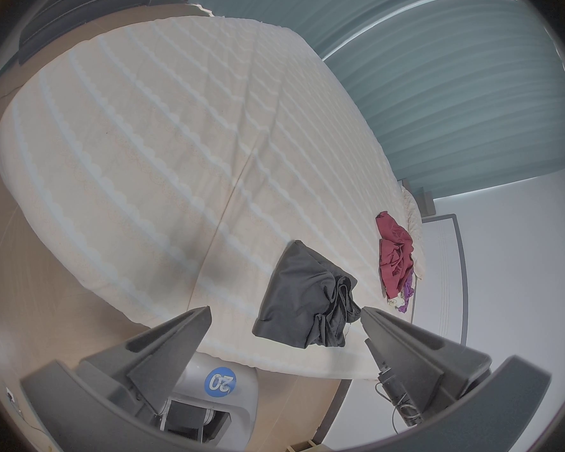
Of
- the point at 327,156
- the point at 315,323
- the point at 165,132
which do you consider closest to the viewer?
the point at 165,132

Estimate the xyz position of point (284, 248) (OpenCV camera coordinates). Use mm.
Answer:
(4, 44, 323)

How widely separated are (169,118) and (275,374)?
54.8cm

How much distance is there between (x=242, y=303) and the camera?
246mm

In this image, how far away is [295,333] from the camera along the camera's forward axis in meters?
0.28

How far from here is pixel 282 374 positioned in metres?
0.30

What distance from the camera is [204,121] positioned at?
0.25m

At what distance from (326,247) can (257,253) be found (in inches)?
8.06

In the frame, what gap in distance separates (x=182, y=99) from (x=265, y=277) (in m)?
0.36

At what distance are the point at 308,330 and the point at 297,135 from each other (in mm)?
480

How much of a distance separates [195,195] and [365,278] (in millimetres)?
572

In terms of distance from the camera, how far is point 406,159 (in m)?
1.33

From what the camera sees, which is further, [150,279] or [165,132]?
[165,132]

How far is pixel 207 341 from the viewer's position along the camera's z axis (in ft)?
0.66

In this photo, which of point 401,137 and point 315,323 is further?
point 401,137

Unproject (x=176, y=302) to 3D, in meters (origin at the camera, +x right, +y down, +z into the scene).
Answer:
(-0.143, 0.103, 0.187)

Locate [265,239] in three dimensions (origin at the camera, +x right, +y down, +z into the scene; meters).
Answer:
(-0.031, 0.025, 0.299)

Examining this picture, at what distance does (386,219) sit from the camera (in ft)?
2.16

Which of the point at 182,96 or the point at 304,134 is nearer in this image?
the point at 182,96

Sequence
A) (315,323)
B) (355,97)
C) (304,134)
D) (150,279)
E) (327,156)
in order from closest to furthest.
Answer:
(150,279)
(315,323)
(304,134)
(327,156)
(355,97)

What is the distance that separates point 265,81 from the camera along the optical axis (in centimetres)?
38.0

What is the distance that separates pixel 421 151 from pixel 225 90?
174.0 centimetres

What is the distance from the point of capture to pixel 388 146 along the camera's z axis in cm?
132.5
